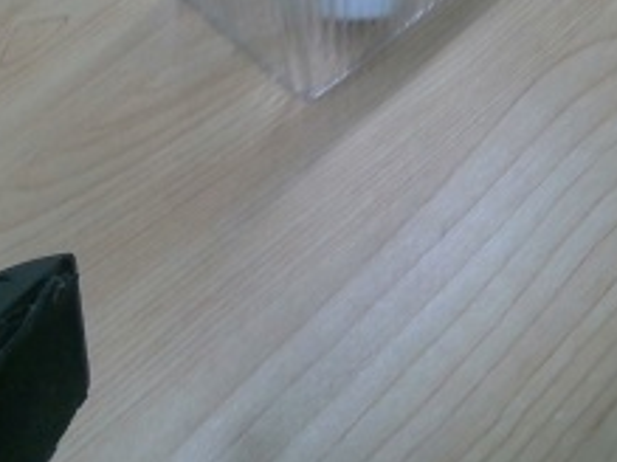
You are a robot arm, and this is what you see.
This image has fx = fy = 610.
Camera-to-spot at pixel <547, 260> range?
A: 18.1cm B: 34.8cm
A
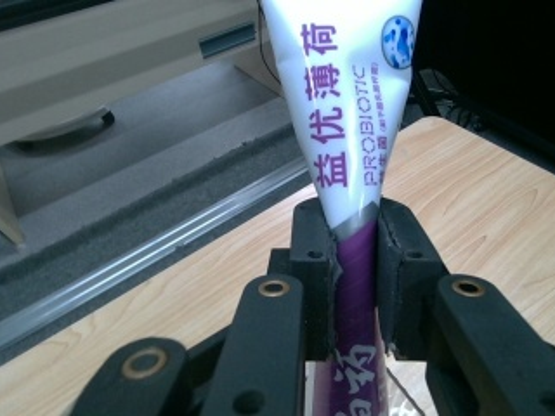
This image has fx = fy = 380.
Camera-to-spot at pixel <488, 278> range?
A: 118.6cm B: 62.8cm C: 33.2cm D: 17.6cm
C
